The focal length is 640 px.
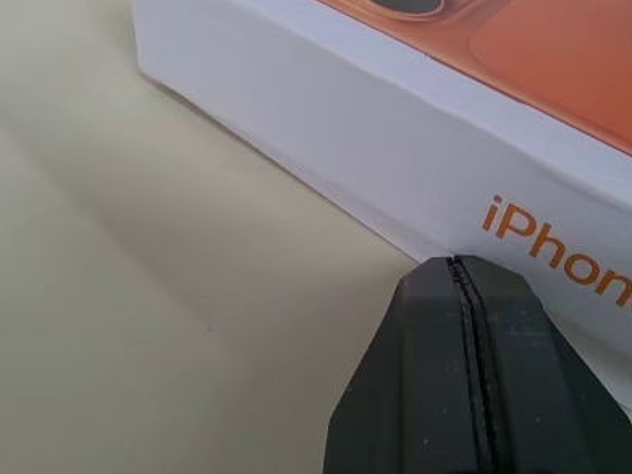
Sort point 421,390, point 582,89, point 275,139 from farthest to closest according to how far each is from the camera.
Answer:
point 275,139
point 582,89
point 421,390

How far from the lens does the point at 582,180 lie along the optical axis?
0.08 m

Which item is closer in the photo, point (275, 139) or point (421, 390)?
point (421, 390)

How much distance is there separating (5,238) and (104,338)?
25 mm

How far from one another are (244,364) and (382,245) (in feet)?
0.10

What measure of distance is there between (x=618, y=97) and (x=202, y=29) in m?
0.07

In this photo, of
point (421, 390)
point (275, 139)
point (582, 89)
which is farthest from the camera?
point (275, 139)

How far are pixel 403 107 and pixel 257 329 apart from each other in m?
0.04

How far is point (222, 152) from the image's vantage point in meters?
0.12

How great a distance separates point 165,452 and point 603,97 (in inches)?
3.16

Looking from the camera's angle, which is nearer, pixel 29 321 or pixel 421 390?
pixel 421 390

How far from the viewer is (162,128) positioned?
0.411ft

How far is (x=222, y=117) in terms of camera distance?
0.405 ft

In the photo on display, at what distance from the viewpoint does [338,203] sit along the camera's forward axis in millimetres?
115

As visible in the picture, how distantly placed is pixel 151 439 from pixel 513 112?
0.07 meters

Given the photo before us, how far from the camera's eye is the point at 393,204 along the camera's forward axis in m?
0.10

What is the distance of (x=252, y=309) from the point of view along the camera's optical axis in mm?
104

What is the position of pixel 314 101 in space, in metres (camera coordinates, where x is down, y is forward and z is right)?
(-0.022, 0.102, 0.000)

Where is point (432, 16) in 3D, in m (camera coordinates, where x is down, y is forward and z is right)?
(-0.036, 0.103, 0.019)

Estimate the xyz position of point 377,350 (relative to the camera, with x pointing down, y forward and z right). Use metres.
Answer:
(0.013, 0.073, 0.007)

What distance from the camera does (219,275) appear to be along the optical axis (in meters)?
0.11

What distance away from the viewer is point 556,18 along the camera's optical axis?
108 mm
